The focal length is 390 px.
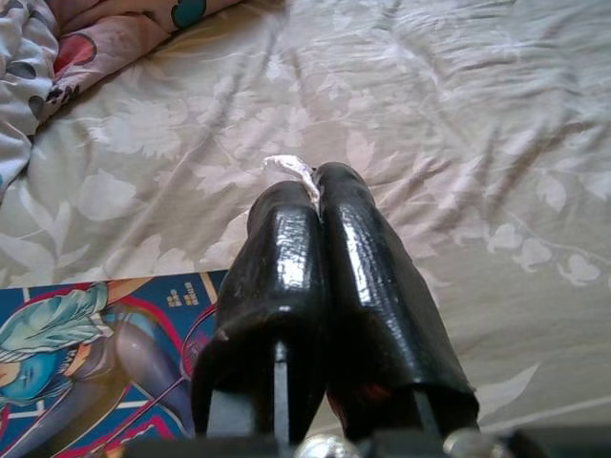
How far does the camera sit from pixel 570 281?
26.1cm

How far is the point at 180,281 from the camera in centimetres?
24.7

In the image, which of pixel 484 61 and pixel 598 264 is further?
pixel 484 61

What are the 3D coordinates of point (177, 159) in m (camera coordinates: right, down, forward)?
(-0.113, -0.060, 0.338)

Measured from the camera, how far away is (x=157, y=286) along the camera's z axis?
0.247 metres

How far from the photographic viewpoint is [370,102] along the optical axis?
380 millimetres

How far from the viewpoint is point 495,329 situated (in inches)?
9.66

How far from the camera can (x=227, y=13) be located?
1.586 feet

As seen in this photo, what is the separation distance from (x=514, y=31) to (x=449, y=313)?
1.215ft

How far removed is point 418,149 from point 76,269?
0.289 m

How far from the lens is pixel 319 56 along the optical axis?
16.91 inches

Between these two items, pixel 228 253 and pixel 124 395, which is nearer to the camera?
pixel 124 395

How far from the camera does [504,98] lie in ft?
1.221

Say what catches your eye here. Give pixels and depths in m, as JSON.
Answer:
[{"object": "white scrap", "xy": [289, 170], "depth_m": 0.112}]

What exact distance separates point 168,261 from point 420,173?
0.213m

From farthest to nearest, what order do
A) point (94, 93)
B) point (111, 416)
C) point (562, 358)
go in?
1. point (94, 93)
2. point (562, 358)
3. point (111, 416)

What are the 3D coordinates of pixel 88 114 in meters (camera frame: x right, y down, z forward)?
(-0.212, -0.111, 0.373)
